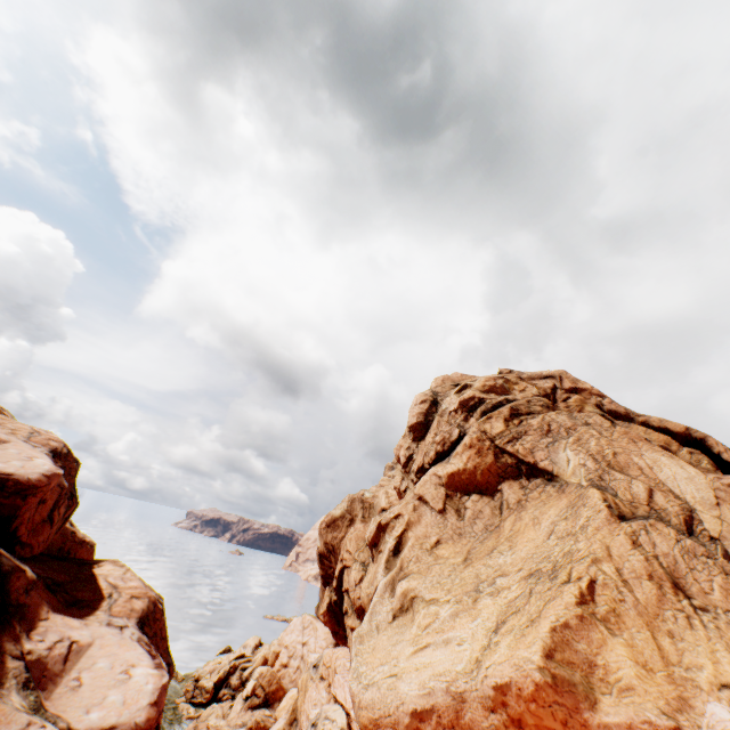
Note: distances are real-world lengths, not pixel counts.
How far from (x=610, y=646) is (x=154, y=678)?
21836 millimetres

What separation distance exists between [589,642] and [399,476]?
52.9 feet

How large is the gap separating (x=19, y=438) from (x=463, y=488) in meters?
33.1

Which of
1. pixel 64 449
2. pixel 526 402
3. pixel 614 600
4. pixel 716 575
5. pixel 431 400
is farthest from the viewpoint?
pixel 64 449

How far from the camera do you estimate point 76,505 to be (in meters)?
30.9

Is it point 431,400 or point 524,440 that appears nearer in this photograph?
point 524,440

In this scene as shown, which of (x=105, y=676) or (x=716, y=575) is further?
(x=105, y=676)

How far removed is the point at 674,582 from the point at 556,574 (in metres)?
4.84

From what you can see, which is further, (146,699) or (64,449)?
(64,449)

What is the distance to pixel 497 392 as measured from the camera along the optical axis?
2750 cm

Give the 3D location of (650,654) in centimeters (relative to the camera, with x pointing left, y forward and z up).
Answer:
(-1027, 1312, -1040)

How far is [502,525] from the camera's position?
2014 cm

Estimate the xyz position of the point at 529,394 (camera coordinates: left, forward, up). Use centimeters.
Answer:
(-1258, 2786, -222)

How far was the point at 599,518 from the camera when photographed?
17344 mm

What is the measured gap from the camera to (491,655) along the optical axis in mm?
13430

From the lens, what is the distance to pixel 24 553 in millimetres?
23891

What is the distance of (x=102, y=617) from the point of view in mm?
22047

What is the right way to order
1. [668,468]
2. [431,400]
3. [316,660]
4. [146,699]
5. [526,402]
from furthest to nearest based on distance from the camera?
[316,660] → [431,400] → [526,402] → [668,468] → [146,699]

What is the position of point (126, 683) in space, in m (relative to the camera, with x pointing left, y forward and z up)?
(12.05, 18.41, -16.08)

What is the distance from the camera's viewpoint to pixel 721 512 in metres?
19.1

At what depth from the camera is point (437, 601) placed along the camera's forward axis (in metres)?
16.7

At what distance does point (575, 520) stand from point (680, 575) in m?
4.15

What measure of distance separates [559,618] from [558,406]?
63.4ft
